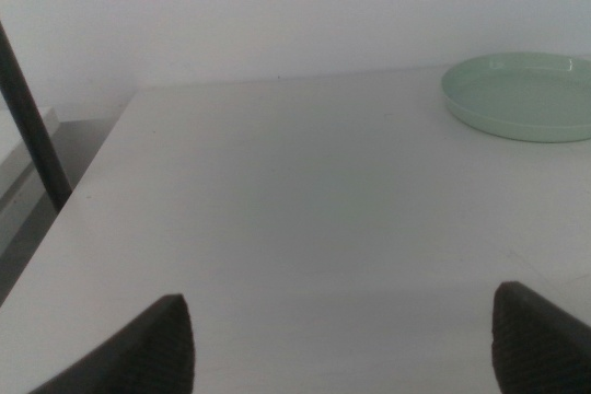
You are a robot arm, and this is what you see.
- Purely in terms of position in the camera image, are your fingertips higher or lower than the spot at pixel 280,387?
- Higher
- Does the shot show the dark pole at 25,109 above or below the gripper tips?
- Above
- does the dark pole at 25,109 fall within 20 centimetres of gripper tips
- No
